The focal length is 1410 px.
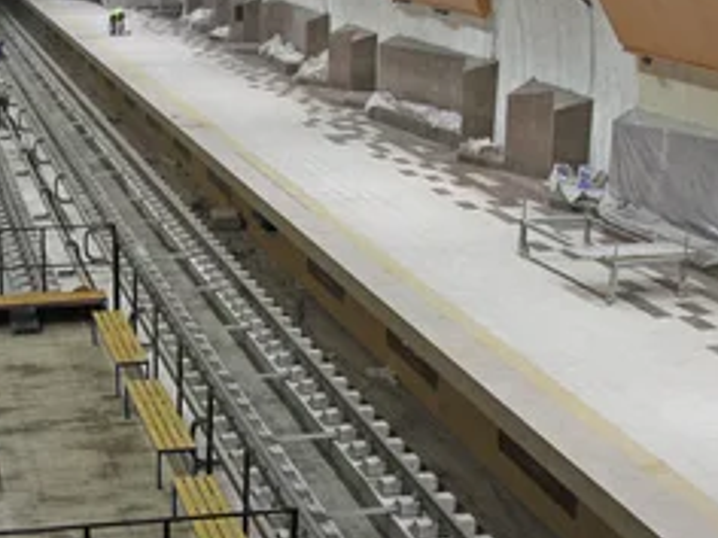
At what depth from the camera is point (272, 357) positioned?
14.2 m

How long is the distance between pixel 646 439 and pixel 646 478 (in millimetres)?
711

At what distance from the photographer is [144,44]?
34.4 metres

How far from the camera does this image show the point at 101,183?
2198cm

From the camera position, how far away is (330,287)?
15.8m

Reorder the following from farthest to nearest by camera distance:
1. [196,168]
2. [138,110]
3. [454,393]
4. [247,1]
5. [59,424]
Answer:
[247,1] > [138,110] > [196,168] > [454,393] > [59,424]

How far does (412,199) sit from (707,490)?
855 centimetres

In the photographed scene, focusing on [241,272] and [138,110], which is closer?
[241,272]

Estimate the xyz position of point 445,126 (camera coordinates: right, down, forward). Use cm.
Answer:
(128, -215, 2147)

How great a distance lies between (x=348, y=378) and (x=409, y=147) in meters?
7.56

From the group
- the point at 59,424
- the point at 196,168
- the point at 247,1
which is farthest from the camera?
the point at 247,1

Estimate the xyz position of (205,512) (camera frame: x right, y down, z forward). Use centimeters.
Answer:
(-88, 139, 801)

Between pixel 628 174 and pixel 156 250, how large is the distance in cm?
617

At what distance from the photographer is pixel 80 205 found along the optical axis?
66.4ft

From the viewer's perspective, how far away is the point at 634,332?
12.6 metres

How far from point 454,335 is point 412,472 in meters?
1.42

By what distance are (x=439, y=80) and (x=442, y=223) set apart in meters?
6.68

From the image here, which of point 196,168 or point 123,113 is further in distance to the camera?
point 123,113

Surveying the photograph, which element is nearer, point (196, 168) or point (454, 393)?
point (454, 393)

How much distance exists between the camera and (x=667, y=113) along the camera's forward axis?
16122 mm

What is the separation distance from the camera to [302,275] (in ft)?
55.1

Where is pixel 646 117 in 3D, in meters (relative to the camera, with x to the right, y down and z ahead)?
(3.17, -1.70, 16.19)

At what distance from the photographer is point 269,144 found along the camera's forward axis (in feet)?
68.7
